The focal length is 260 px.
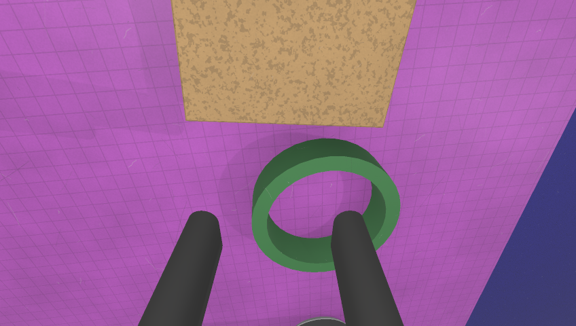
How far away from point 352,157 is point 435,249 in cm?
14.5

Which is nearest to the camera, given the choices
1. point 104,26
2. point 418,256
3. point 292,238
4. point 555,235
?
point 104,26

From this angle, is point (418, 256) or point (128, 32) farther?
point (418, 256)

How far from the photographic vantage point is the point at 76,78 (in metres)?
0.133

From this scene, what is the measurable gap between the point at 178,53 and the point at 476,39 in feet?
0.504

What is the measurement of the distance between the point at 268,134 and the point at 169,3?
0.080 m

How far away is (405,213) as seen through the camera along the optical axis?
20.0 cm

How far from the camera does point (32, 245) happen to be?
18.2 centimetres

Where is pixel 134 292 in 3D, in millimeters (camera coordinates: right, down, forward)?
(-127, 107, 216)

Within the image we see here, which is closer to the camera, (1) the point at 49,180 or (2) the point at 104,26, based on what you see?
(2) the point at 104,26

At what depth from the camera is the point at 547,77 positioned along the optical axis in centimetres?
15.6

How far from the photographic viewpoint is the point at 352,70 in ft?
0.388

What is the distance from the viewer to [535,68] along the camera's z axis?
15.3cm

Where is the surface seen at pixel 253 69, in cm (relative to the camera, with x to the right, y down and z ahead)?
(-1.5, -4.1, 11.4)

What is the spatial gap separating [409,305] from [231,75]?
0.913ft

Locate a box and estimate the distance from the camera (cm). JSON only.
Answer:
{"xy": [290, 60], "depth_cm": 11.4}

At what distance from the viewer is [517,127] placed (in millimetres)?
172

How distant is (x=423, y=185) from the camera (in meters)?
0.188
